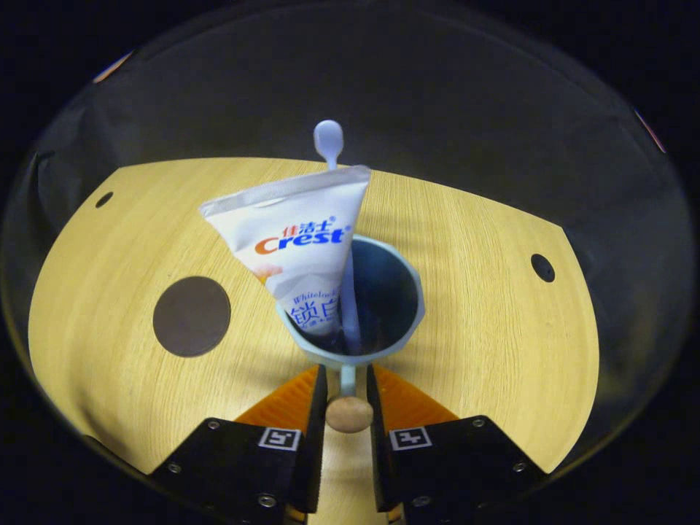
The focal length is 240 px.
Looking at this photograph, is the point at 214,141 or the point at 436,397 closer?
the point at 436,397

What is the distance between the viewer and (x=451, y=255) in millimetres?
254

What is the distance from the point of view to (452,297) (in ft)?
0.728

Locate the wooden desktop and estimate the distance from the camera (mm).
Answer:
(495, 350), 189 mm

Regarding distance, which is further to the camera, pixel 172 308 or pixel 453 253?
pixel 453 253

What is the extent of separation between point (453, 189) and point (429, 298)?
0.705 feet

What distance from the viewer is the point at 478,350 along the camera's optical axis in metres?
0.189

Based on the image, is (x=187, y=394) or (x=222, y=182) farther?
(x=222, y=182)

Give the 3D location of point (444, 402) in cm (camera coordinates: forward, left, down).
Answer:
(15.8, -8.4, 13.8)

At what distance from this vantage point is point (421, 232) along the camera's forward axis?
0.885ft

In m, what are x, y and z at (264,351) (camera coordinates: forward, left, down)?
(0.174, 0.071, 0.084)

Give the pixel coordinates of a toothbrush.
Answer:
[328,138]

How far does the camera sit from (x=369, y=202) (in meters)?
0.293

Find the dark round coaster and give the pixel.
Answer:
(191,316)

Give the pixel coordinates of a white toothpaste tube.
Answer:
(298, 240)

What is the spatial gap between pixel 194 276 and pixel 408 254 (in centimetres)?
23.2

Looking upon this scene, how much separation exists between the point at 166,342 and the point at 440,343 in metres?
0.261

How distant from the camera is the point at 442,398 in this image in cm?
16.1

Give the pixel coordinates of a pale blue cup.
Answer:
[385,348]

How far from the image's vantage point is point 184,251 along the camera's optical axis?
0.223 m

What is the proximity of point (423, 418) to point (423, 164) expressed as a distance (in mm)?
326

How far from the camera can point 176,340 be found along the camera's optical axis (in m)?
0.165
